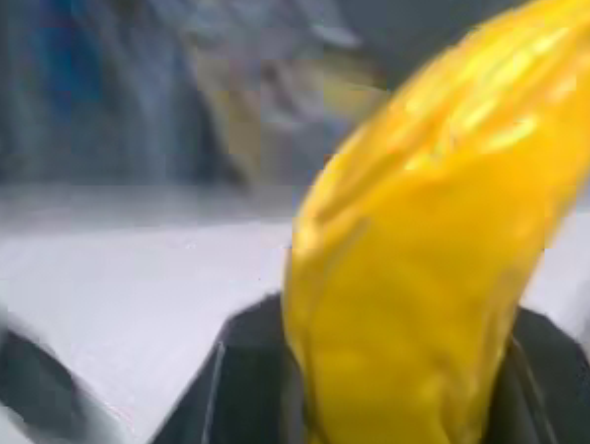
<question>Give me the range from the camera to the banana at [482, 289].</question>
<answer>roughly 64 millimetres</answer>
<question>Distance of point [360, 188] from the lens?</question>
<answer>roughly 67 millimetres</answer>
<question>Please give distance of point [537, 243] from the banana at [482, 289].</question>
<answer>roughly 6 millimetres</answer>
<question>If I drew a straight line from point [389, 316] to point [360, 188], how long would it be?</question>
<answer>roughly 11 millimetres</answer>
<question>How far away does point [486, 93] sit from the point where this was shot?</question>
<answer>roughly 65 millimetres</answer>
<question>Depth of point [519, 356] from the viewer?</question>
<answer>roughly 70 millimetres</answer>
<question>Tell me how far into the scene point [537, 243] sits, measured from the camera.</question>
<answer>roughly 66 millimetres</answer>
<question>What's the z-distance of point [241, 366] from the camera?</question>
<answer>roughly 68 millimetres</answer>
